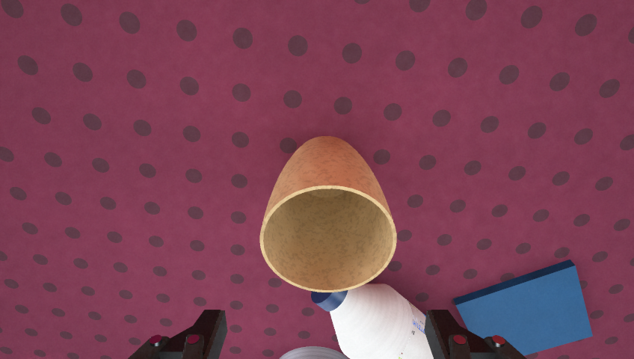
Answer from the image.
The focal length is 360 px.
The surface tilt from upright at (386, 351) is 74°.
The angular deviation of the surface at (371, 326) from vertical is 48°.
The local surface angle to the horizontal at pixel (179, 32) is 0°.
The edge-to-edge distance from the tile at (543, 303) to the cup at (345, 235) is 0.16 metres.
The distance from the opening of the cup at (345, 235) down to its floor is 0.09 metres.
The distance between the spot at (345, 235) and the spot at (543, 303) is 0.23 metres.
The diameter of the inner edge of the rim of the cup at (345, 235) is 0.07 metres.
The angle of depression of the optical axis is 60°.
